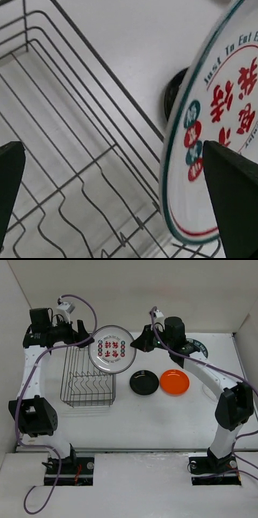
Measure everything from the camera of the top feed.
For the fingers to line up with the red-marked plate @ (243, 103), the hand should shift 96 millimeters to the right.
Measured along the approach axis, the fingertips are short of the red-marked plate @ (243, 103) by 65 millimeters.
